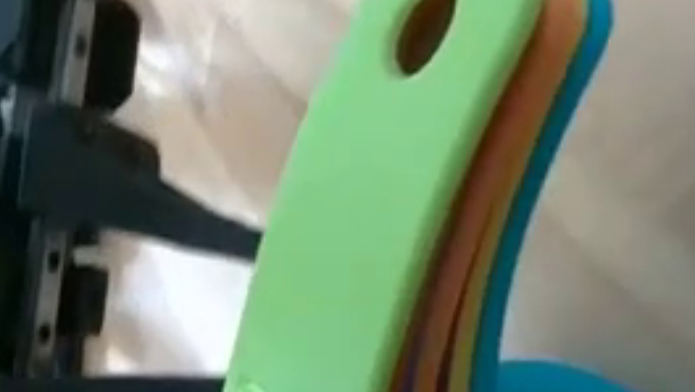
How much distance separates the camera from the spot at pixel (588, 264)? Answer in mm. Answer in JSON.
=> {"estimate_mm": 165}
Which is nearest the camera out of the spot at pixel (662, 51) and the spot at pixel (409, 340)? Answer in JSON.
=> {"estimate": "spot at pixel (409, 340)"}
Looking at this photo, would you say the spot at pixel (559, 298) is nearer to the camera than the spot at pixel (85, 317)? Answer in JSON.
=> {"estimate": true}
